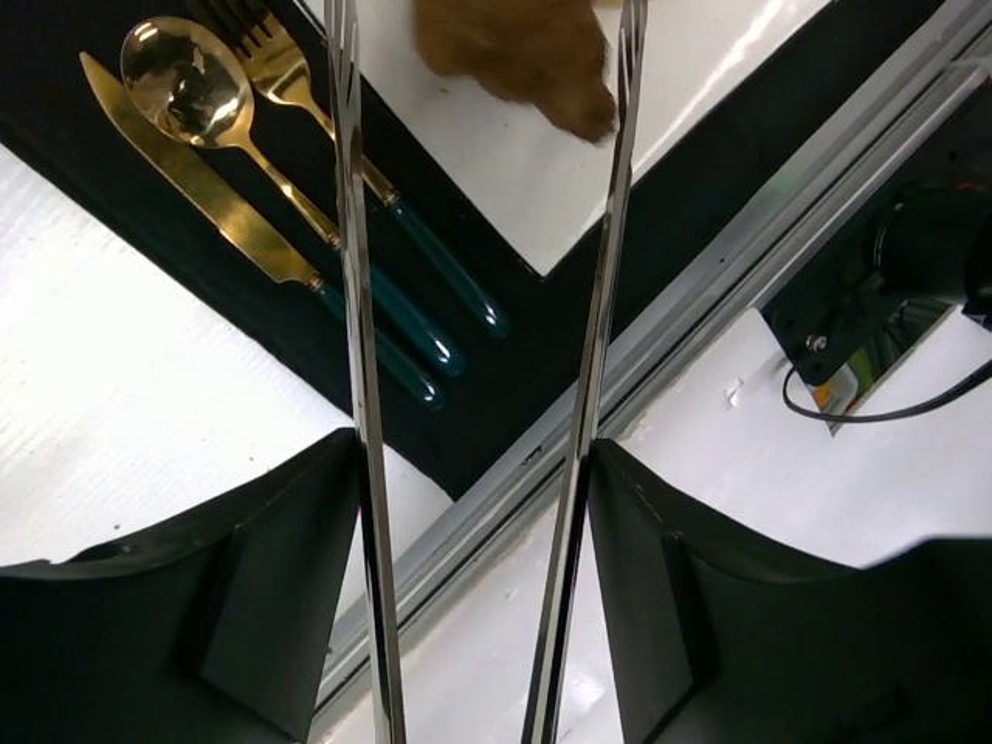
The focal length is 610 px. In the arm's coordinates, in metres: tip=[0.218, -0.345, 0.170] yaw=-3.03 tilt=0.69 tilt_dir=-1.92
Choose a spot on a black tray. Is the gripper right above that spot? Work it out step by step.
Black tray: at (53, 123)
Where the gripper would land: (379, 333)
Error right in the picture ≈ -0.114 m
Error up in the picture ≈ 0.086 m
Picture right, in the arm's axes = (cos(yaw), sin(yaw)) = (cos(-3.03), sin(-3.03)) = (-0.994, -0.111)
Picture up, in the arm's axes = (-sin(yaw), cos(yaw)) = (0.111, -0.994)
Move = error right × picture right + error up × picture up = -0.114 × (-0.994, -0.111) + 0.086 × (0.111, -0.994) = (0.123, -0.073) m
Target = tip + move = (0.218, -0.345) + (0.123, -0.073) = (0.341, -0.418) m
Distance to move = √(0.123² + (-0.073)²) = 0.143 m
Lined up (within 0.02 m)? 0.143 ≥ 0.02, so no
